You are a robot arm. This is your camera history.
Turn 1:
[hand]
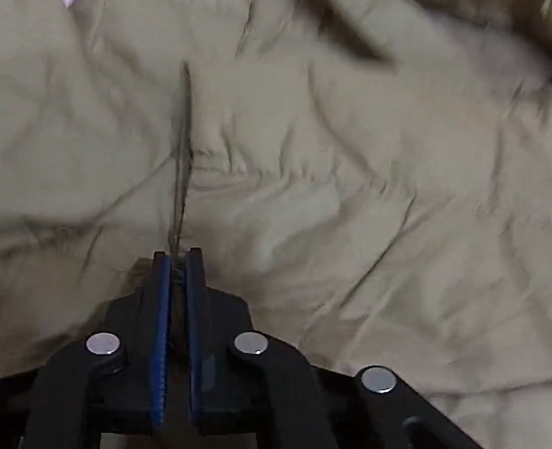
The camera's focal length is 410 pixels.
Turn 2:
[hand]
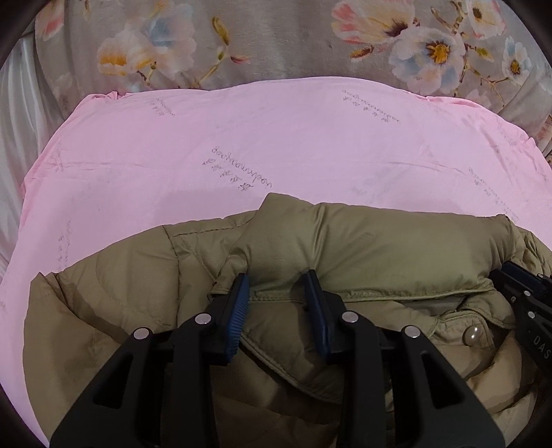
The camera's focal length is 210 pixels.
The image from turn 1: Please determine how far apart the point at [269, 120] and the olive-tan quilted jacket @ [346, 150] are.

around 31 millimetres

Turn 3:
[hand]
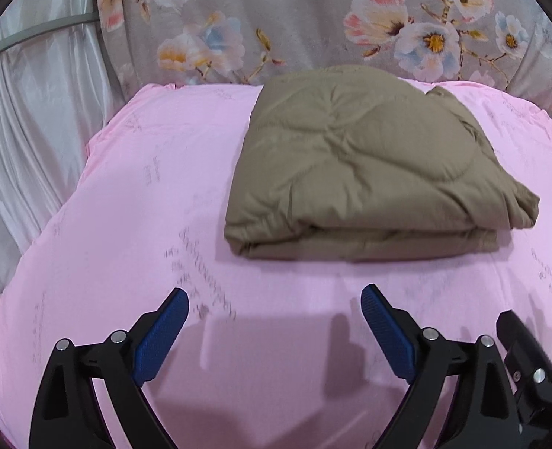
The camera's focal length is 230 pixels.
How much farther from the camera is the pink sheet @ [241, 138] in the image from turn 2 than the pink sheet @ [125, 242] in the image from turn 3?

33 millimetres

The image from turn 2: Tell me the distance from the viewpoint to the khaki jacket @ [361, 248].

around 108 millimetres

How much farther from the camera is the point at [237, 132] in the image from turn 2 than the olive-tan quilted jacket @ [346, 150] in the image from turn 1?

100 millimetres

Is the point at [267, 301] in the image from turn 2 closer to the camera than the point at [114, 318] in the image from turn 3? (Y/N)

Y

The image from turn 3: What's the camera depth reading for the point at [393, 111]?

around 137 millimetres

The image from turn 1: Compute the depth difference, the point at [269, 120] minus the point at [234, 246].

around 28 millimetres

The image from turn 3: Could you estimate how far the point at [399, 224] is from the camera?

around 120 millimetres

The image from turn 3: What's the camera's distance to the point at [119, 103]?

around 496 millimetres

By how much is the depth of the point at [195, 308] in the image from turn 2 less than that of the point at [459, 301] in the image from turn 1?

34 millimetres

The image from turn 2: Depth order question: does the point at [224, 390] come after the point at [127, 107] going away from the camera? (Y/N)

N

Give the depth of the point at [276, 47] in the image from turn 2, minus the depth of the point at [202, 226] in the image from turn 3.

96 millimetres

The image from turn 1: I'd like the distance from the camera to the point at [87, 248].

around 112 millimetres

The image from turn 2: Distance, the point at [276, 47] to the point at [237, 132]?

around 239 millimetres

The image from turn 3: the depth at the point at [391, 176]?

around 118 millimetres

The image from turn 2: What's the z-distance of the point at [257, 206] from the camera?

around 176 millimetres

